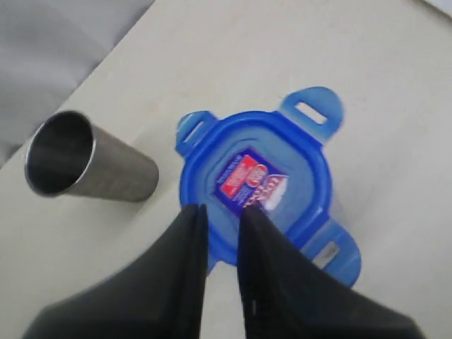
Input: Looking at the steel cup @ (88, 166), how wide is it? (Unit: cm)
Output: Around 7.2cm, I'd say.
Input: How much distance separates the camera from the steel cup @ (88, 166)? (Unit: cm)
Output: The camera is 30.7cm from the steel cup @ (88, 166).
